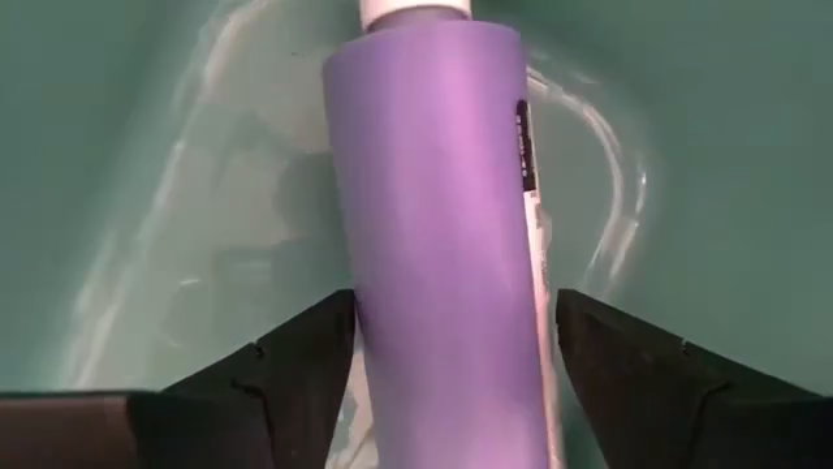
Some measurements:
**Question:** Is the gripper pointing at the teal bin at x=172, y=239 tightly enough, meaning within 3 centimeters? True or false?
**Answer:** false

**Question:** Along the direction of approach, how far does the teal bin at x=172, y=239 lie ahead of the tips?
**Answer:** 1.9 centimeters

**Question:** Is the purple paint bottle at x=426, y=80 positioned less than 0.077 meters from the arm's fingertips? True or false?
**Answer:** true

